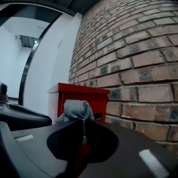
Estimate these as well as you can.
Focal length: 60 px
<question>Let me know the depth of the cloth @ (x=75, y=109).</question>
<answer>9.6 cm.</answer>
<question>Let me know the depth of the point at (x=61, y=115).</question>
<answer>10.5 cm.</answer>
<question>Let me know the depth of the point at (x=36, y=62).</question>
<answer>49.2 cm.</answer>
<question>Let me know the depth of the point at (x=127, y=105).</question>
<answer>18.2 cm.</answer>
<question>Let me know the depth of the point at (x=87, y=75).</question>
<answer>38.0 cm.</answer>
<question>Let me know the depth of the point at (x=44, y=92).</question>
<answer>54.0 cm.</answer>
